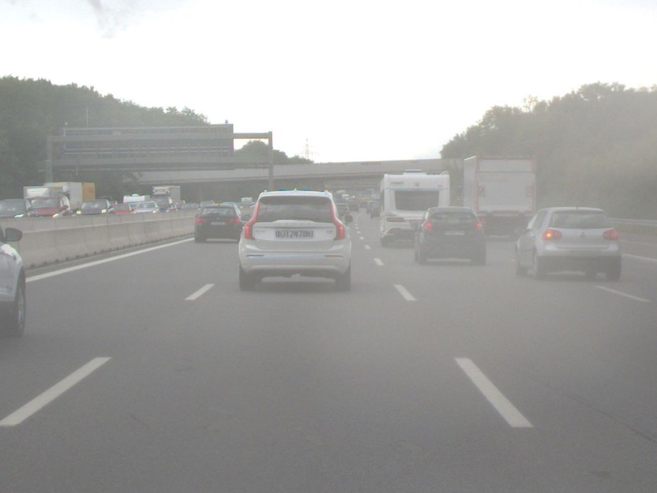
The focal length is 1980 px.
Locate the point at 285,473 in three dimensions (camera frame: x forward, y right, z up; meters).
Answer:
(11.10, -0.24, -1.26)

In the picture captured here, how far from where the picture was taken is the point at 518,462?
38.4ft

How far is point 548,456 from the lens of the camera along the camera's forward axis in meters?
12.1

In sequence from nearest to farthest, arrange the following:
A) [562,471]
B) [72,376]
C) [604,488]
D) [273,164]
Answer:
[604,488] < [562,471] < [72,376] < [273,164]

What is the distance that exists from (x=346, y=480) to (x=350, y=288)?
2131cm

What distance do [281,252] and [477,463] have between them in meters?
20.7

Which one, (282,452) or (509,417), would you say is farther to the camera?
(509,417)

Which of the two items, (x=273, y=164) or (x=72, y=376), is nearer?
(x=72, y=376)

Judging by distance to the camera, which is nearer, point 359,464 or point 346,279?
point 359,464

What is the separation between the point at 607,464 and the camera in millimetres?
11653

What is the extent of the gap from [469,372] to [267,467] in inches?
256

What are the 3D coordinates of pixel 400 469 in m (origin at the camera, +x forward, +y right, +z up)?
(11.48, 0.41, -1.28)

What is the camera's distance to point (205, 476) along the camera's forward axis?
1109cm

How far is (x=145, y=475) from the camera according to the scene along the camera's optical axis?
11.1 m

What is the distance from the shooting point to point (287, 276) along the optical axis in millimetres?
32923

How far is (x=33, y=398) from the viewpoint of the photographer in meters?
15.5

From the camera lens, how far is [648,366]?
737 inches

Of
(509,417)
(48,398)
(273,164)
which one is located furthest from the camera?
(273,164)

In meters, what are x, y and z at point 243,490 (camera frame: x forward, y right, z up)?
(10.43, -0.45, -1.28)

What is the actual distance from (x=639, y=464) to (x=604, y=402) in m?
3.68

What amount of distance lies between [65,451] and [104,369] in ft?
19.3

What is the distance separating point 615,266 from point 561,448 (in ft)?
87.1

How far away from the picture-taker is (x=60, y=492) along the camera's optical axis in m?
10.5
